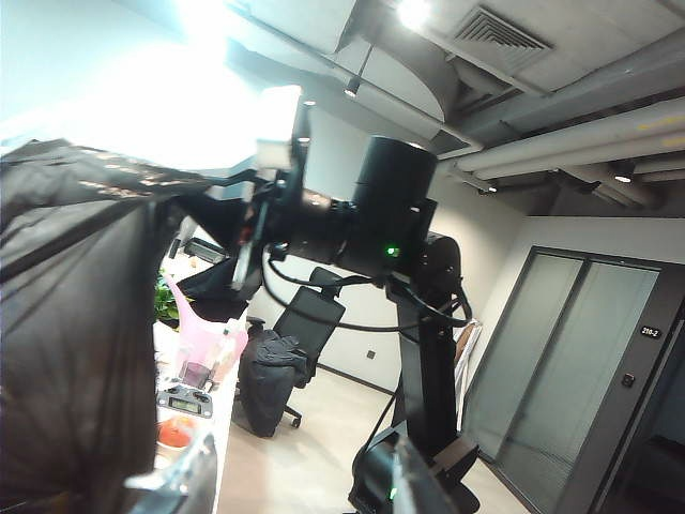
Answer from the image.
(1) Need to know: does aligning with the black garbage bag at column 91, row 218 require a leftward move of the jaws? (Y/N)
Solution: Y
(2) How far must I push the gripper forward so the fingertips line up with the black garbage bag at column 91, row 218? Report lengths in millimetres.
Solution: 218 millimetres
